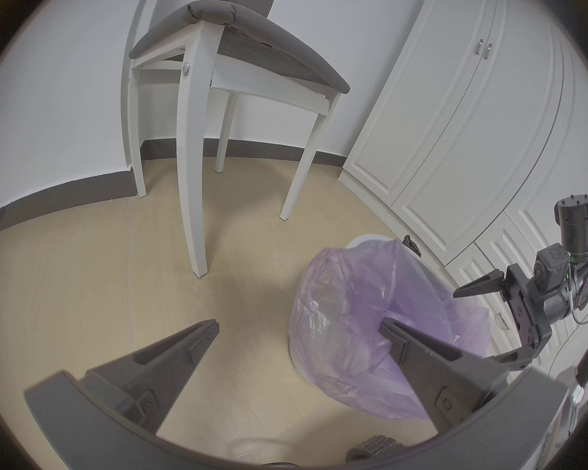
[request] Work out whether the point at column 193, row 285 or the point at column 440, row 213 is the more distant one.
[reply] the point at column 440, row 213
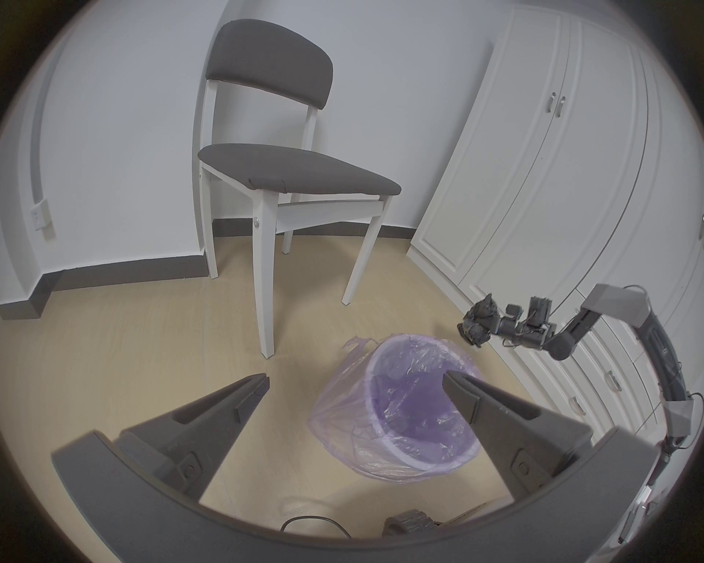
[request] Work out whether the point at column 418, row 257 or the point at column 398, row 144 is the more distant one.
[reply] the point at column 418, row 257
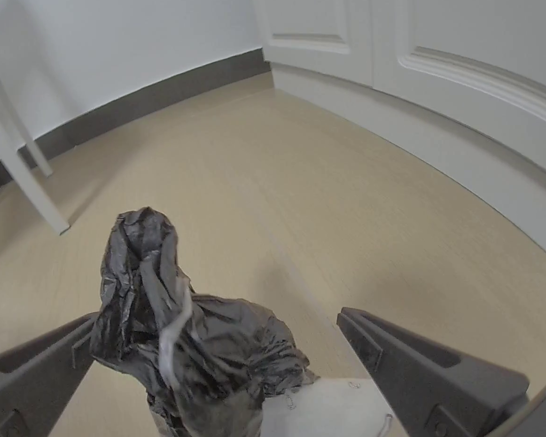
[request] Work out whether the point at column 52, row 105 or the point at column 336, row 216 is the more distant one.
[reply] the point at column 52, row 105
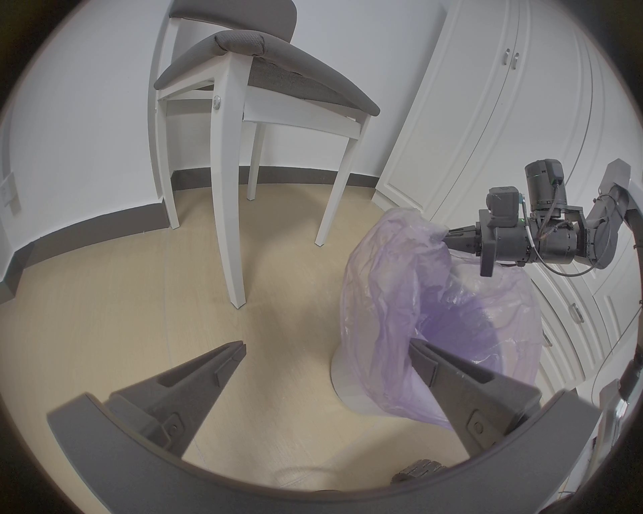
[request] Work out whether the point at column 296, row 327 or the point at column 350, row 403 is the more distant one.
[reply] the point at column 296, row 327
